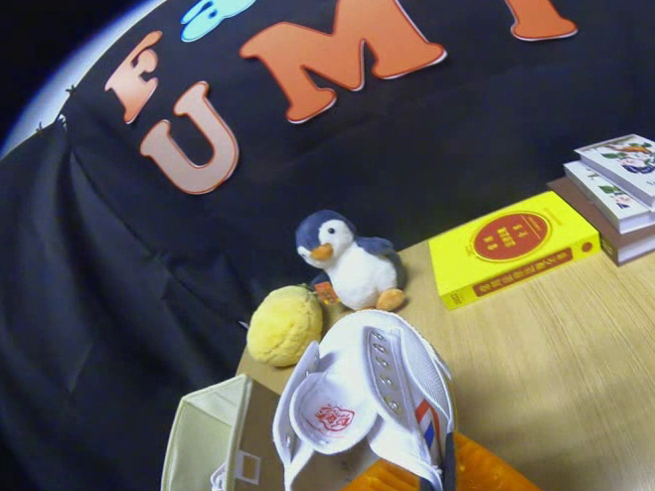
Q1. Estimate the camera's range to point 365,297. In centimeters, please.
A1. 54.6 centimetres.

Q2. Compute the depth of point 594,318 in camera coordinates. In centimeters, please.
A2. 28.2 centimetres.

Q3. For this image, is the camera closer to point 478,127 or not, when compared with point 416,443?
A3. No.

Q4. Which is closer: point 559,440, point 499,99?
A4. Point 559,440.

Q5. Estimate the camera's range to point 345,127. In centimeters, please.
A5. 66.3 centimetres.

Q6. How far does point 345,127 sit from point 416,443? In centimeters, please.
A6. 67.8 centimetres.

